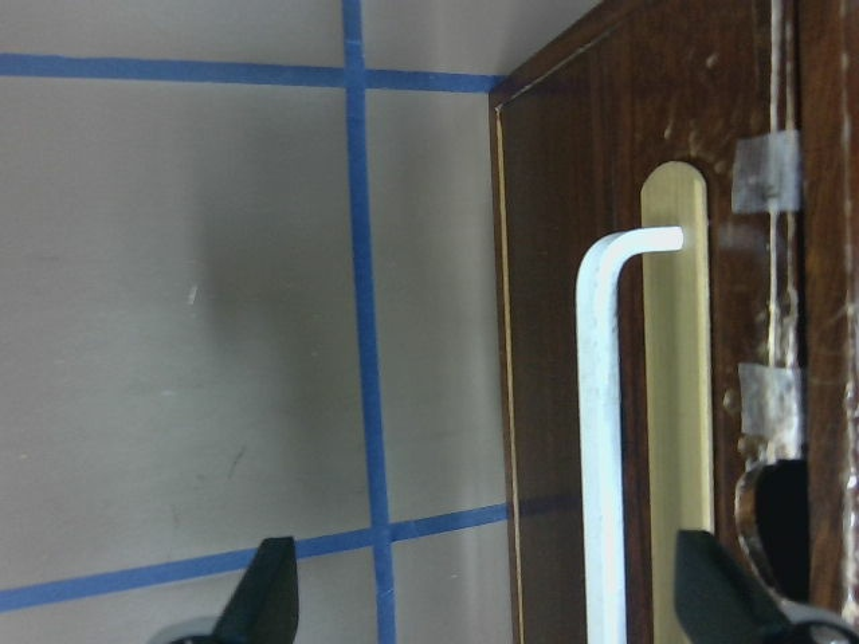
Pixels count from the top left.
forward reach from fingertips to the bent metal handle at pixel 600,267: 37 mm
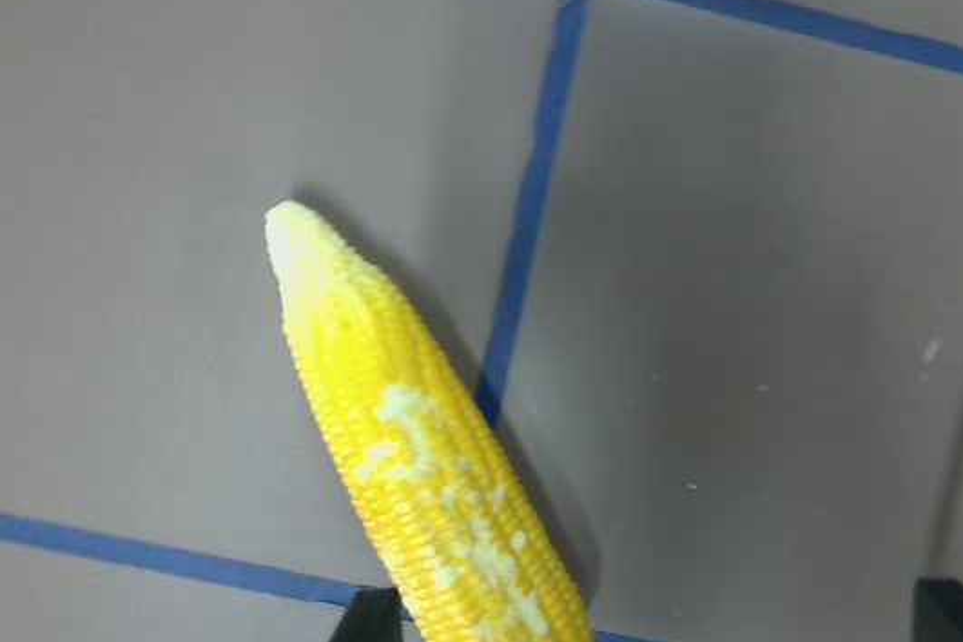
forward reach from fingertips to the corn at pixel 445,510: 98 mm
